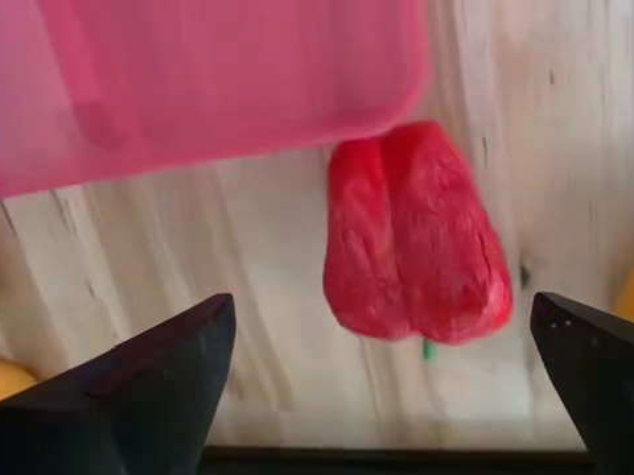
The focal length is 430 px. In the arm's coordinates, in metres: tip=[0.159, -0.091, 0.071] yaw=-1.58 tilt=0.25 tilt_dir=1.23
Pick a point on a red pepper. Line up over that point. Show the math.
Red pepper: pixel (412, 231)
Spot straight below the gripper: (405, 276)
Error right in the image: about 0.001 m
Error up in the image: about 0.014 m
Image right, in the arm's axes = (cos(yaw), sin(yaw)) = (cos(-1.58), sin(-1.58)) = (-0.009, -1.000)
Image up, in the arm's axes = (-sin(yaw), cos(yaw)) = (1.000, -0.009)
Move = error right * image right + error up * image up = 0.001 * (-0.009, -1.000) + 0.014 * (1.000, -0.009) = (0.014, -0.001) m
New position = tip + move = (0.159, -0.091) + (0.014, -0.001) = (0.173, -0.092) m
Length of the move = sqrt(0.014^2 + (-0.001)^2) = 0.014 m
Lined up before the move (within 0.02 m)? 0.014 < 0.02, so yes
